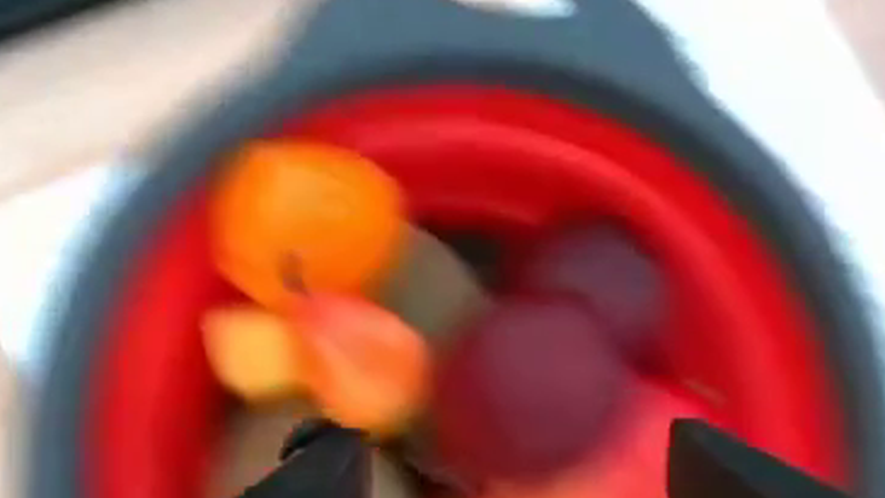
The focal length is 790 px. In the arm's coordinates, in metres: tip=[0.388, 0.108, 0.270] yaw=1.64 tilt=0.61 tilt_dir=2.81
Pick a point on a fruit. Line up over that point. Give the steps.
Fruit: at (463, 361)
Going straight down, the gripper lands at: (396, 460)
Offset right in the image ≈ 0.012 m
Offset up in the image ≈ 0.022 m
Image right, in the arm's axes = (cos(yaw), sin(yaw)) = (cos(1.64), sin(1.64)) = (-0.069, 0.998)
Image up, in the arm's axes = (-sin(yaw), cos(yaw)) = (-0.998, -0.069)
Move = offset right · image right + offset up · image up = 0.012 · (-0.069, 0.998) + 0.022 · (-0.998, -0.069) = (-0.023, 0.010) m
Target = tip + move = (0.388, 0.108) + (-0.023, 0.010) = (0.365, 0.118) m
Length of the move = √((-0.023)² + 0.010²) = 0.025 m
Lined up already (within 0.02 m)? 0.025 ≥ 0.02, so no
